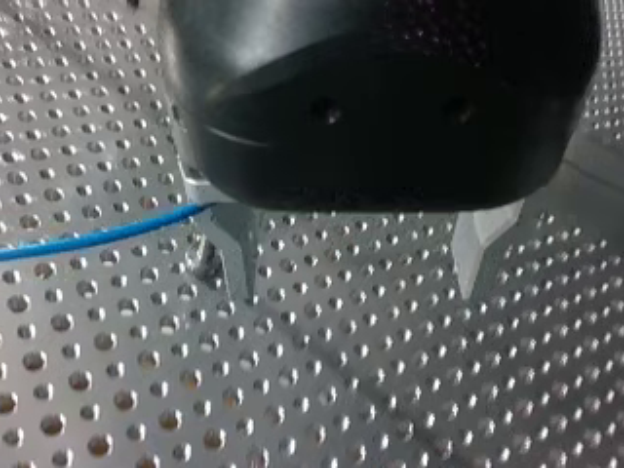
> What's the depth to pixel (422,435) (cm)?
27.5 centimeters
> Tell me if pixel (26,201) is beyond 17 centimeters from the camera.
yes
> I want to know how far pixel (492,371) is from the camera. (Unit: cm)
31.1 centimeters
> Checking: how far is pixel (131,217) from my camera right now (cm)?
30.1 centimeters
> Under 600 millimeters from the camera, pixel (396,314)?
yes
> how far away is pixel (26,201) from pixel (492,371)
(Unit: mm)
252 millimeters
